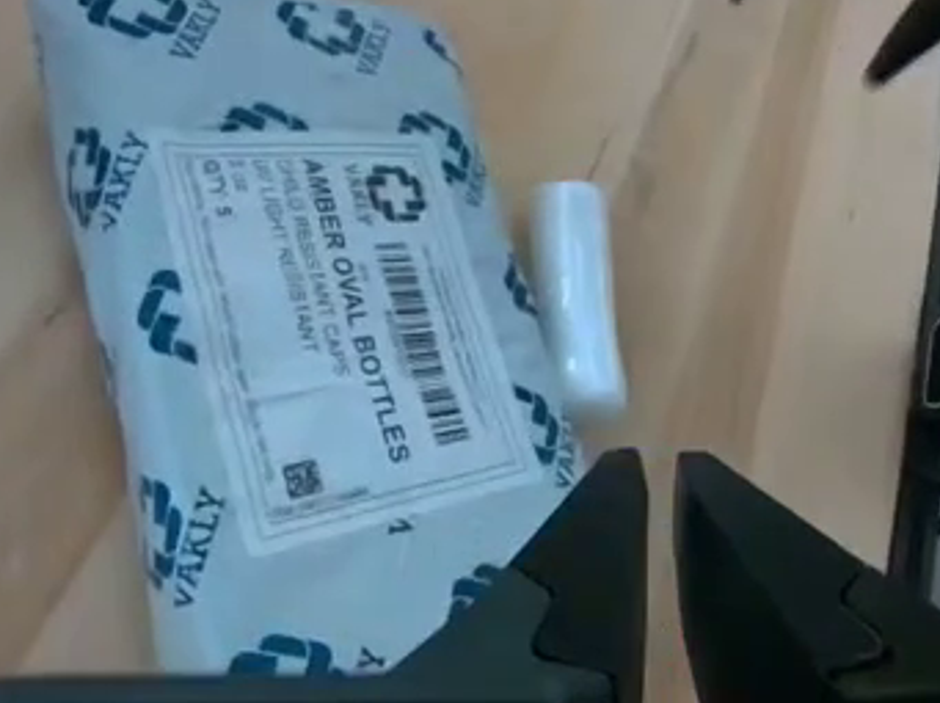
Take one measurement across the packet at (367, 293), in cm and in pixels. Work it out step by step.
Physical size ~ 10.7 cm
Edge pixels: (104, 348), (514, 263)
Size in the image = sqrt((514 - 104)**2 + (348 - 263)**2) = 419 px
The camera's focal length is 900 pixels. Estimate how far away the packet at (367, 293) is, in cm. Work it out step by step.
Depth = focal length * physical size / size in the image = 900 * 10.7 / 419 = 23.0 cm
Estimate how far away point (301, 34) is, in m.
0.25
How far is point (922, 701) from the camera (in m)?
0.04
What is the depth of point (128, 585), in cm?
22.7
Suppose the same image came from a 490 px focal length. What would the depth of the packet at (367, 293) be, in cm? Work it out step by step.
Depth = focal length * physical size / size in the image = 490 * 10.7 / 419 = 12.5 cm
